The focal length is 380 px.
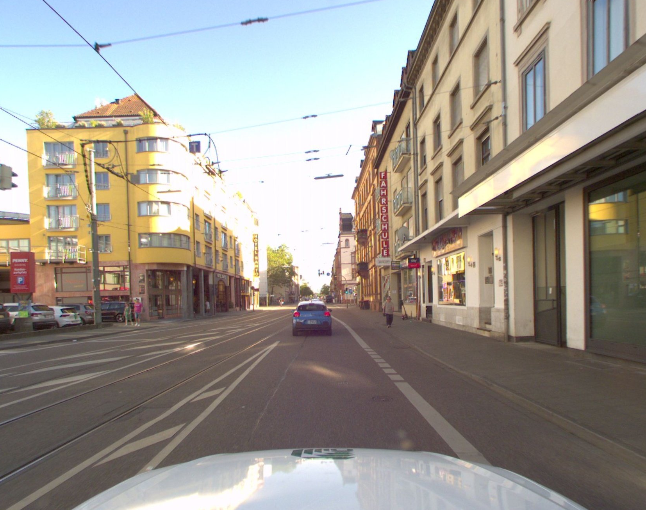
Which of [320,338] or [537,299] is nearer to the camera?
[537,299]

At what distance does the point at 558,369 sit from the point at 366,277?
40.3 m

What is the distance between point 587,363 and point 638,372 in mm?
993

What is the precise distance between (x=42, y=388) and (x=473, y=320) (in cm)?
1264

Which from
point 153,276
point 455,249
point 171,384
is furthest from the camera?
point 153,276

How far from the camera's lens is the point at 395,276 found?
99.6ft

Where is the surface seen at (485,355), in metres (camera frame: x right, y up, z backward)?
(3.95, -2.44, -9.03)

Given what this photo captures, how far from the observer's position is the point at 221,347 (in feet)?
39.1

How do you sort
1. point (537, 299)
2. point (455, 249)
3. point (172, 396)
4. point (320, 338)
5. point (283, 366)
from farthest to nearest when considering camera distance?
point (455, 249) > point (320, 338) > point (537, 299) > point (283, 366) > point (172, 396)

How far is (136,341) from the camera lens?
15030mm

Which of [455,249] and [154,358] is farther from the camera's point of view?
[455,249]

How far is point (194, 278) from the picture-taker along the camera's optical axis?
41647mm

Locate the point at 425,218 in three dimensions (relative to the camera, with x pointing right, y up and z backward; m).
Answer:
(5.50, 1.83, -20.82)

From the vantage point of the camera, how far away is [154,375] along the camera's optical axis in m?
7.62

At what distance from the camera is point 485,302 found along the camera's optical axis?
13161 millimetres

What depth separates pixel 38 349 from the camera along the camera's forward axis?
43.2 ft

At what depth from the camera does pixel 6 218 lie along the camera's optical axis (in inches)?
1542

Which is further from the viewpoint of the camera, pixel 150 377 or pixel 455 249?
pixel 455 249

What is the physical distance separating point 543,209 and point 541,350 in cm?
383

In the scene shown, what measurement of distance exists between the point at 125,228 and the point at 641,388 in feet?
117

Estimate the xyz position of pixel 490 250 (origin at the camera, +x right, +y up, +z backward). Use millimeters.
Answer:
(5798, 97, -13362)

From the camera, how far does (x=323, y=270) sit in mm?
58827

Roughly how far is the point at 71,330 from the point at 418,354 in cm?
2026
